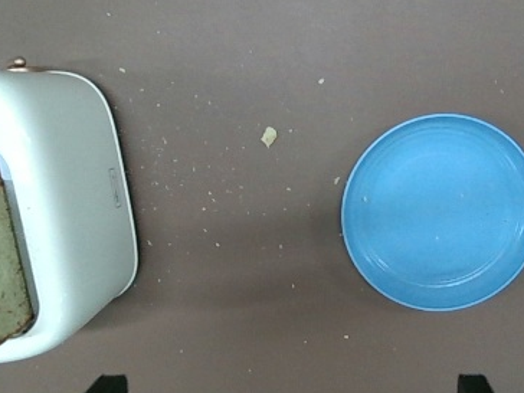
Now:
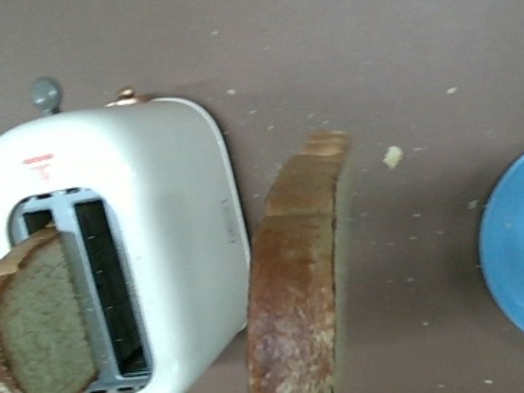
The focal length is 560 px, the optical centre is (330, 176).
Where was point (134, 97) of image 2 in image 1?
[25, 66]
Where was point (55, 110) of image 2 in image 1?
out of view
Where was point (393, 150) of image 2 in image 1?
[269, 130]
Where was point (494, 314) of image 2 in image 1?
[352, 277]
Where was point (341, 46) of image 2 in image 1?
[227, 36]
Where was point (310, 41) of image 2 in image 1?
[198, 29]
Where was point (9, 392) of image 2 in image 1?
out of view
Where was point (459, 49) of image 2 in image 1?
[329, 46]
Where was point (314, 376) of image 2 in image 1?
moved
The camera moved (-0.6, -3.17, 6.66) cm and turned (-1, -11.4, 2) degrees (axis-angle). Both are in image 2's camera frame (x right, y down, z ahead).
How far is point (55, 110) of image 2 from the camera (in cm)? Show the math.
Match in image 1: out of view, so can't triangulate
Estimated depth ≈ 38.9 cm
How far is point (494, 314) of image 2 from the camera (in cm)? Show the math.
Match in image 1: (352, 277)
Lens distortion: small
With the camera's turn undone = (352, 277) rotated by (1, 11.4, -2) degrees = (469, 267)
Parallax in y = 267 − 314 = -47 px
Pixels from centre = 267 − 176 = 91 px
Depth = (focal length × move down − pixels from centre × move ahead) ÷ parallax = (560 × (-3.17) − 91 × 6.66) ÷ (-47) = (-1775.2 − 606.06) ÷ (-47) = -2381.26 ÷ (-47) = 50.7 cm
